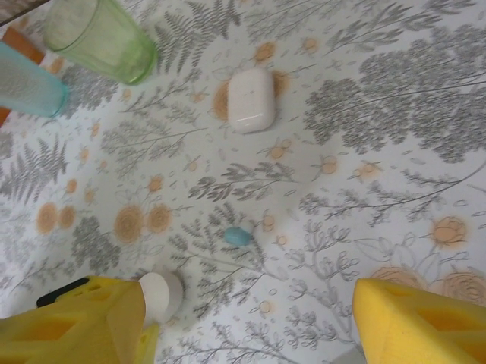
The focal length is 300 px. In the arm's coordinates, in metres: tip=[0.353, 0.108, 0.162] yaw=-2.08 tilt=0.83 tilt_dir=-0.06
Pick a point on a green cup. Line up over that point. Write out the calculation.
Green cup: pixel (93, 33)
Spot straight below the gripper: (332, 278)
Error right in the image ≈ -0.183 m
Error up in the image ≈ 0.224 m
Image right, in the arm's axes = (cos(yaw), sin(yaw)) = (cos(-2.08), sin(-2.08)) = (-0.487, -0.873)
Image up, in the arm's axes = (-sin(yaw), cos(yaw)) = (0.873, -0.487)
Move = error right × image right + error up × image up = -0.183 × (-0.487, -0.873) + 0.224 × (0.873, -0.487) = (0.285, 0.051) m
New position = tip + move = (0.353, 0.108) + (0.285, 0.051) = (0.638, 0.159) m
Length of the move = √(0.285² + 0.051²) = 0.290 m
Lined up before the move (within 0.02 m)? 0.290 ≥ 0.02, so no
